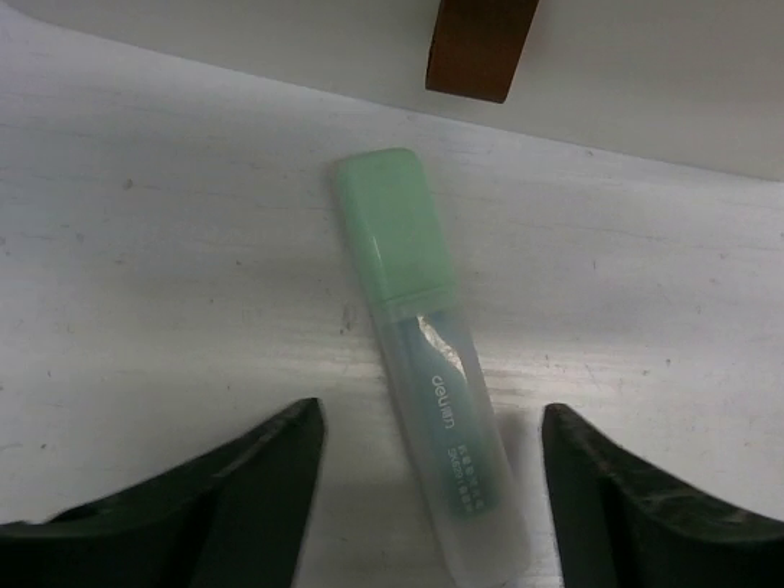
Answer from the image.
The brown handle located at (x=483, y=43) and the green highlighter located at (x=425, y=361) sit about eight centimetres from each other.
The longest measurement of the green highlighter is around twelve centimetres.
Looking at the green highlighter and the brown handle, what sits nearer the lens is the brown handle.
